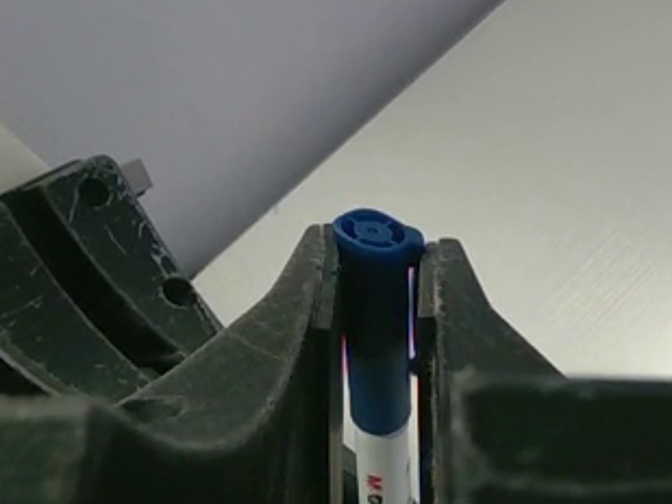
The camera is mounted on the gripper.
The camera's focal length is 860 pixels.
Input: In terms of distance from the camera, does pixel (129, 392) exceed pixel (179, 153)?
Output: no
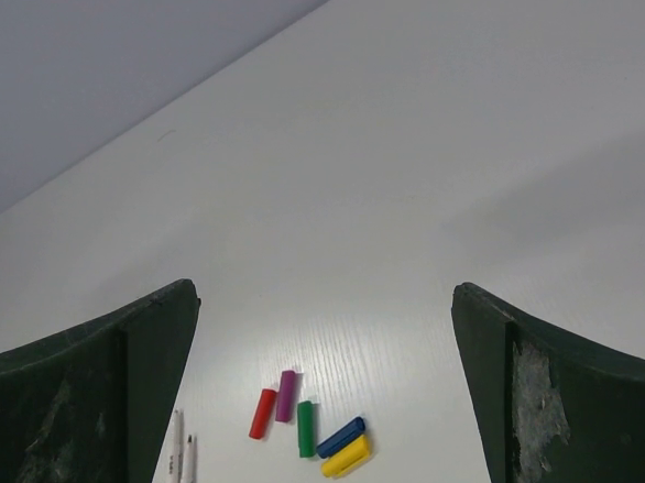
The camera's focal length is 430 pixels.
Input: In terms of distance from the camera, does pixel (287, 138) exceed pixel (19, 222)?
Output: no
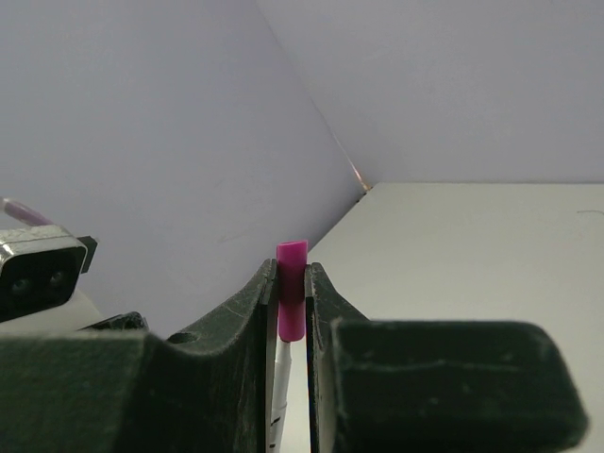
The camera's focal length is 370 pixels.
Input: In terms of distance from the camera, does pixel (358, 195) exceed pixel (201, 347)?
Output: yes
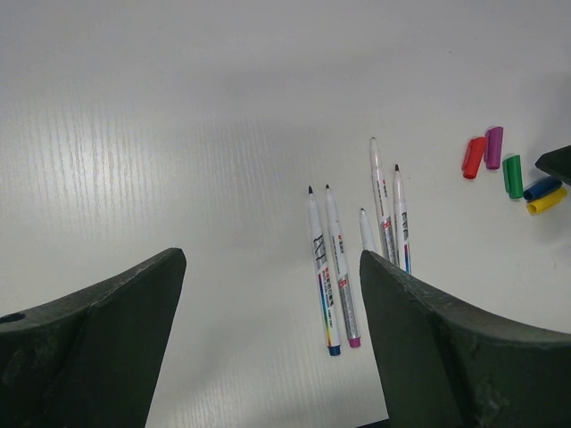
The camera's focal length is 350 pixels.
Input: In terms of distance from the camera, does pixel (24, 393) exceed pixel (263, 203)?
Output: no
